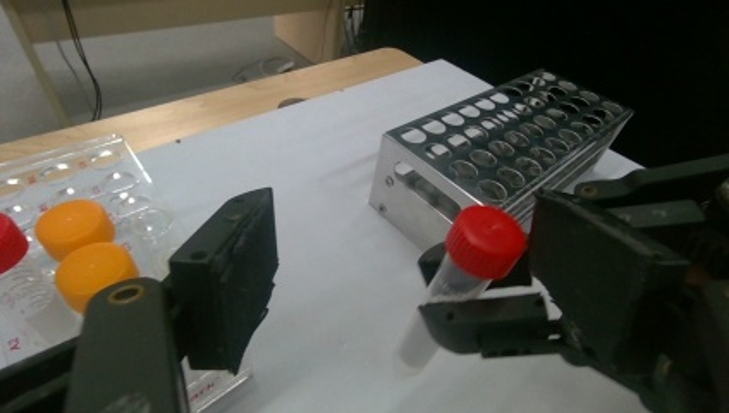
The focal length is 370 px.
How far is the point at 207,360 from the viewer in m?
0.07

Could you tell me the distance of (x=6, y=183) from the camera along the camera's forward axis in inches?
7.81

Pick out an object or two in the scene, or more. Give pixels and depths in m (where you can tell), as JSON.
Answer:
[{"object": "clear plastic rack", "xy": [129, 198]}, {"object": "red cap", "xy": [485, 241], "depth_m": 0.104}]

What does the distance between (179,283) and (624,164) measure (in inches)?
18.90

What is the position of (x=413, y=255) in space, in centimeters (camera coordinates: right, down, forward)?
(3.8, 3.8, 29.2)

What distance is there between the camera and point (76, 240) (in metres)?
0.12

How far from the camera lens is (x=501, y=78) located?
3.618 ft

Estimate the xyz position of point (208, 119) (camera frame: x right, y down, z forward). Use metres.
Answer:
(-0.174, -0.097, 0.416)

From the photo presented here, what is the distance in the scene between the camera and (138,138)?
379mm

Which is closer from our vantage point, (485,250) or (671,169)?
(485,250)

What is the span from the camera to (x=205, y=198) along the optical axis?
0.30 meters

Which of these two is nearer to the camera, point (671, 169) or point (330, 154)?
point (671, 169)

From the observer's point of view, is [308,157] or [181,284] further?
[308,157]

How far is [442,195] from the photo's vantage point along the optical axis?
0.894 feet

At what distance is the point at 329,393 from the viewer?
0.21 meters

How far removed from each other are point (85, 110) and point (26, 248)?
1.71 m

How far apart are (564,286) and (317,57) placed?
6.646 ft

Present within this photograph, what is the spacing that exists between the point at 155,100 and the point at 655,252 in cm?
186.7
